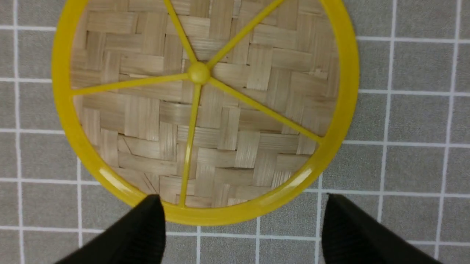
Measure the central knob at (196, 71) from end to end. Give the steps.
Physical size: about 1.3 cm
Endpoints: (190, 65), (207, 81)
Size in pixels = sqrt((207 - 190)^2 + (81 - 65)^2) = 23 px
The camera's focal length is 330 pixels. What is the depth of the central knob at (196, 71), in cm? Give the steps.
Distance from the camera = focal length * physical size / size in pixels = 330 * 1.3 / 23 = 18.7 cm
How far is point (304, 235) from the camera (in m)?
0.26
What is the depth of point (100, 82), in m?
0.22
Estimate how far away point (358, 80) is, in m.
0.22
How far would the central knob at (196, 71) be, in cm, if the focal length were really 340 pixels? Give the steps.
Distance from the camera = focal length * physical size / size in pixels = 340 * 1.3 / 23 = 19.2 cm
